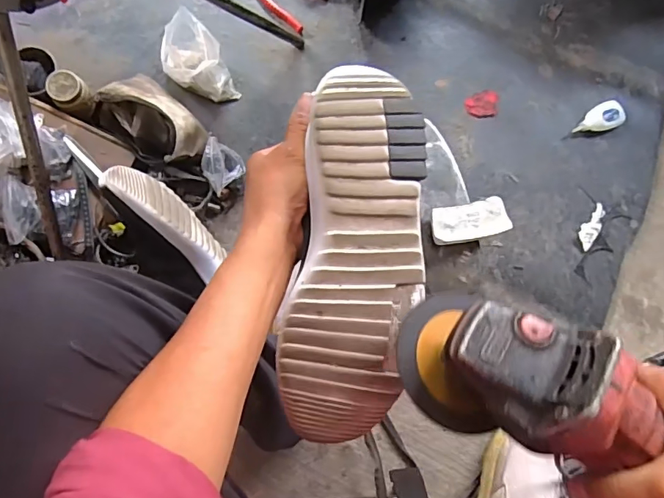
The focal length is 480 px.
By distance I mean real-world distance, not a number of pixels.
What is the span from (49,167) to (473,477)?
724mm

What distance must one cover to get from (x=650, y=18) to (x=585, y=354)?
31.05 inches

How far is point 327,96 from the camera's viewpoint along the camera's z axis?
35.3cm

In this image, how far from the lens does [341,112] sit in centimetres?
35.2

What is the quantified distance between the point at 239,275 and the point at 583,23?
779 mm

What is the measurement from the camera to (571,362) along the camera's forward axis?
0.286 metres

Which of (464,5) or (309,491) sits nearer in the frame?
(309,491)

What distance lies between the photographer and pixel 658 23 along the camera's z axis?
830mm

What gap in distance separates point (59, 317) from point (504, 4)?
0.828 m

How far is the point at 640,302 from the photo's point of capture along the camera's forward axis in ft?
2.595

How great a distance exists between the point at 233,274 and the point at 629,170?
73.0cm

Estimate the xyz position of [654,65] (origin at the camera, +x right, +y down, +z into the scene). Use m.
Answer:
(0.520, -0.297, 0.826)

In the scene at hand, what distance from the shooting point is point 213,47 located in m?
0.654

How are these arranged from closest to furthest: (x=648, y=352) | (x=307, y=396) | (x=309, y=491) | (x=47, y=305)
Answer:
(x=47, y=305), (x=307, y=396), (x=309, y=491), (x=648, y=352)

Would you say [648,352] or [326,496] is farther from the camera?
[648,352]

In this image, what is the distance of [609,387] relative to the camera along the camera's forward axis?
0.269 metres

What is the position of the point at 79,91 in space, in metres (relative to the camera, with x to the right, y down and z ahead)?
(-0.344, -0.215, 0.630)

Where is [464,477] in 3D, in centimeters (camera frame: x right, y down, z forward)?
(18.8, 32.9, 70.7)

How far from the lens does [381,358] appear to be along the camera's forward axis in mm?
357

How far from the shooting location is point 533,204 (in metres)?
0.793

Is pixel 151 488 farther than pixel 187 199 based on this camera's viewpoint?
No

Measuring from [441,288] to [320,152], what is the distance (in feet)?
0.474

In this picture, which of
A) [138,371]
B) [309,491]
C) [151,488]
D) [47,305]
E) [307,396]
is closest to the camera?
[151,488]
